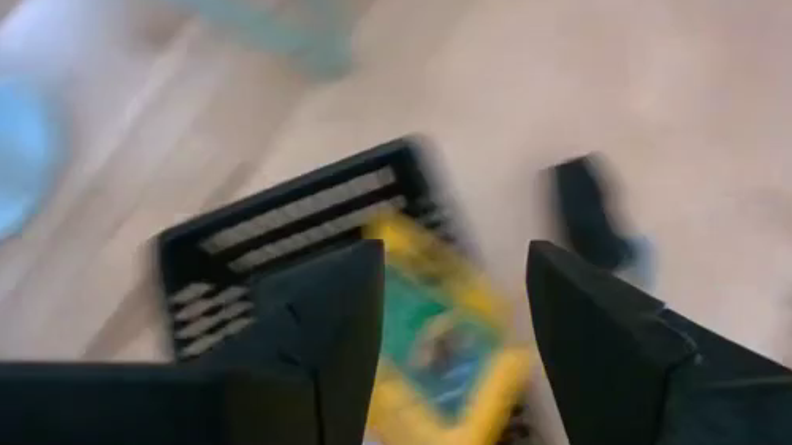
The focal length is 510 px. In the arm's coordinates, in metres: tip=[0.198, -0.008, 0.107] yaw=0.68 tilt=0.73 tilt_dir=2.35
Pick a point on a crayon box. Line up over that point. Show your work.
Crayon box: at (442, 336)
Where the gripper would land: (456, 303)
Offset right in the picture ~ -0.005 m
Offset up in the picture ~ -0.010 m
Picture right, in the arm's axes = (cos(yaw), sin(yaw)) = (cos(0.68), sin(0.68)) = (0.778, 0.629)
Picture up, in the arm's axes = (-sin(yaw), cos(yaw)) = (-0.629, 0.778)
Move = offset right * picture right + offset up * picture up = -0.005 * (0.778, 0.629) + (-0.010) * (-0.629, 0.778) = (0.002, -0.011) m
New position = tip + move = (0.198, -0.008) + (0.002, -0.011) = (0.200, -0.019) m
Distance to move = sqrt(0.002**2 + (-0.011)**2) = 0.011 m
Already lined up (within 0.02 m)? 0.011 < 0.02, so yes
